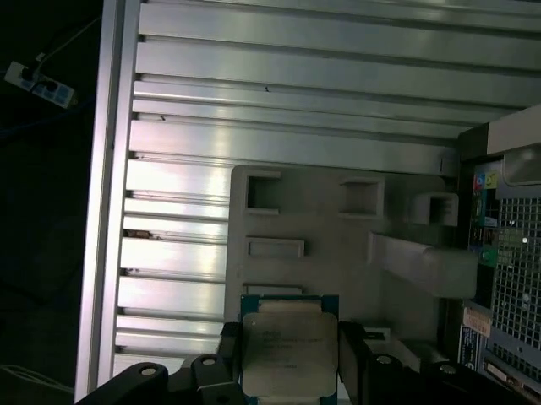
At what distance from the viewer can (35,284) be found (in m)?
1.137

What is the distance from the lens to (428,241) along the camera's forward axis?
337 mm

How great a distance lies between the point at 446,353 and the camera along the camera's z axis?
0.330m

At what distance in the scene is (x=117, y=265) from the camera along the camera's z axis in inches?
13.24

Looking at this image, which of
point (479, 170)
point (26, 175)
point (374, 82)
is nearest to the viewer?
point (479, 170)

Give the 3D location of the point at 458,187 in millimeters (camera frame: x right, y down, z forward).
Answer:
(187, -19, 329)

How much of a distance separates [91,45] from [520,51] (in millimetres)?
1227

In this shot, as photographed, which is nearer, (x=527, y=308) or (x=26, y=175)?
(x=527, y=308)

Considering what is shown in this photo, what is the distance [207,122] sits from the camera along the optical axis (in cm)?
33.8

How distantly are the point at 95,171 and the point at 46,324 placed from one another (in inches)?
43.27

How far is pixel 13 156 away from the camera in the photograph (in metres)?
1.121

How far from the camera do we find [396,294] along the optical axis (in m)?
0.336

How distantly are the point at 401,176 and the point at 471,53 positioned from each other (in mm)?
149

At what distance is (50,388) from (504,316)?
1.410 meters

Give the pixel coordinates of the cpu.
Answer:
(288, 351)

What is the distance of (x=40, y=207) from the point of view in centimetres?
112.9

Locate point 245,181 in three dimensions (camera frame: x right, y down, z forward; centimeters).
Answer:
(-2.1, -2.2, 29.4)

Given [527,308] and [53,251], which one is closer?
[527,308]
